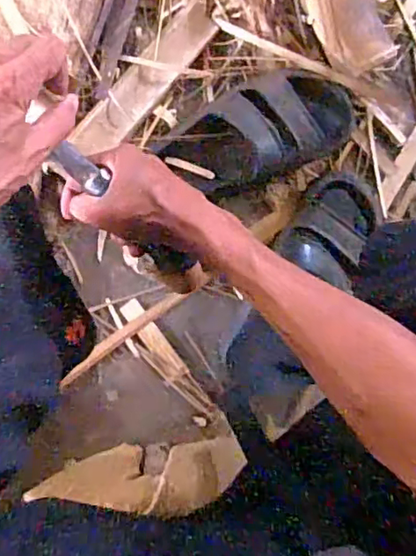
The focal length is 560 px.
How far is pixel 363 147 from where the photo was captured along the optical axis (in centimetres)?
63.6

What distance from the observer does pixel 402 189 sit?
650mm

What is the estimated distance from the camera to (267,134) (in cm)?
61.7

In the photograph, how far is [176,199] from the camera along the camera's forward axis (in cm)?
40.3

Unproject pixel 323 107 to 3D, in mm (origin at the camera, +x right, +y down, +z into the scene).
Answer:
(130, -196, 610)

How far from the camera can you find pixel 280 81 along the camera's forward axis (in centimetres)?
60.3

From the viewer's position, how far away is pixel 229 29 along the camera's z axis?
1.950ft

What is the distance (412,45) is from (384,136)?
0.115 m

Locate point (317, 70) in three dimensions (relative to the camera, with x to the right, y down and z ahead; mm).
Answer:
(121, -234, 596)

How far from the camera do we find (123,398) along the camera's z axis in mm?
665

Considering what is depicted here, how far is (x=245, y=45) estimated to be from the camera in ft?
1.972

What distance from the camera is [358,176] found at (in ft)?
2.107

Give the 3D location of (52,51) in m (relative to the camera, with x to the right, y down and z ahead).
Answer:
(-0.094, -0.139, 0.321)
